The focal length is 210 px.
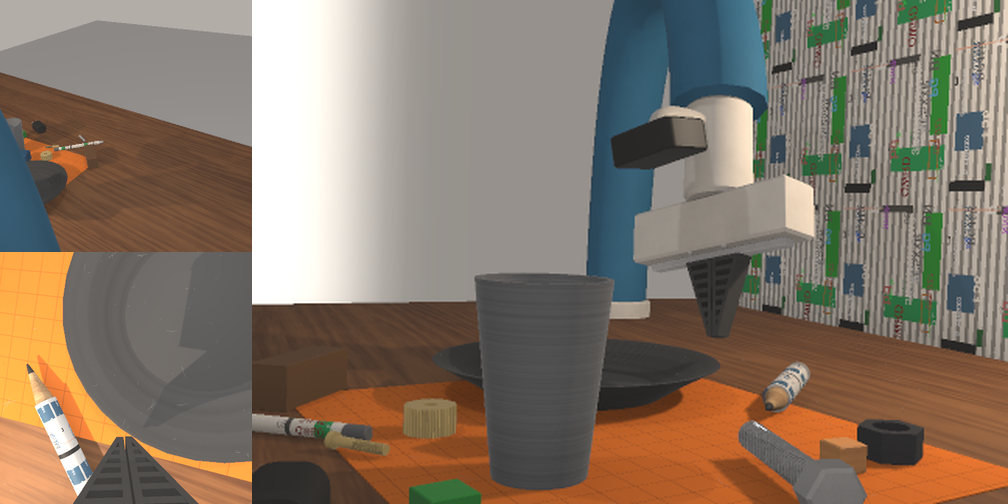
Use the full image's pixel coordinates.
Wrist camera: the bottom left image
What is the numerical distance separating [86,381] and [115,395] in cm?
2.4

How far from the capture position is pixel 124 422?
14.8 cm

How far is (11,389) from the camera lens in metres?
0.185

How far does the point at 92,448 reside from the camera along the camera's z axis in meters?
0.177

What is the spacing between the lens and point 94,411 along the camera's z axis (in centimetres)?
17.4

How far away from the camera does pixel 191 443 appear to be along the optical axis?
5.67 inches

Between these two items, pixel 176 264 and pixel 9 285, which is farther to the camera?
pixel 9 285

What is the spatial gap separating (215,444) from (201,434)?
0.034 ft

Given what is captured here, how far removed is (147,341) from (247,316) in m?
0.070

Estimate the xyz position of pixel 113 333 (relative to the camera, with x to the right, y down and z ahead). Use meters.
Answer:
(-0.010, -0.035, 0.161)

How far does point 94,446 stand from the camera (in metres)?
0.176

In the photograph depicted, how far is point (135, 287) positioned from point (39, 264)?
0.090 metres

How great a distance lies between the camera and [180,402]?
157 mm

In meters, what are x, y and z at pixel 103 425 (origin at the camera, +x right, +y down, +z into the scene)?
(-0.020, 0.041, 0.174)

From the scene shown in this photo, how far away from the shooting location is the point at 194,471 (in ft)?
0.544
